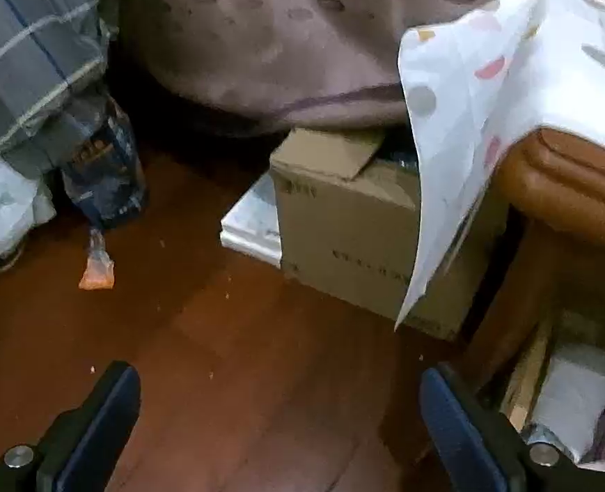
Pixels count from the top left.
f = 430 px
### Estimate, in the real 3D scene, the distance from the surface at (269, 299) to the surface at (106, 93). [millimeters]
460

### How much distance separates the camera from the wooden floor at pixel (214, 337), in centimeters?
64.3

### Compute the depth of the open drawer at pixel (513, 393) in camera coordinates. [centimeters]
23.9

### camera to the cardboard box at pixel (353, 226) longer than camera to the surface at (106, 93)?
no

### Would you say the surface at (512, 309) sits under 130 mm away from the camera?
no

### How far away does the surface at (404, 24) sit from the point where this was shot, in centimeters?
48.8

